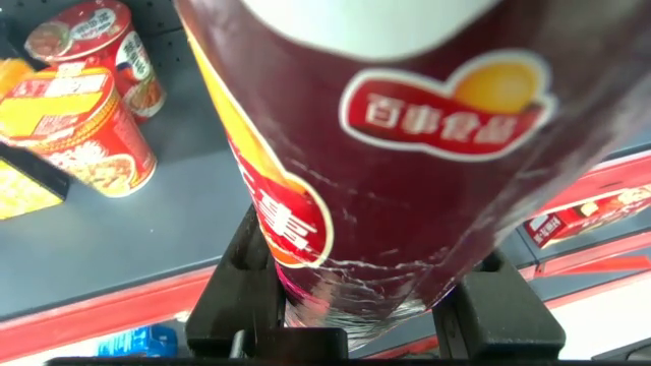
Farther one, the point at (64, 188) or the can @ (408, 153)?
point at (64, 188)
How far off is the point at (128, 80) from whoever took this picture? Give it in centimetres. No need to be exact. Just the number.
36
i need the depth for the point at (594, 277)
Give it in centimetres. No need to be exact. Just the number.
109
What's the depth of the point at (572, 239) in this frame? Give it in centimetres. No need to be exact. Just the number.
74
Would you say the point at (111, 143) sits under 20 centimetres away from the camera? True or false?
false
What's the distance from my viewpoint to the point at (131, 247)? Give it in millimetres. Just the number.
319
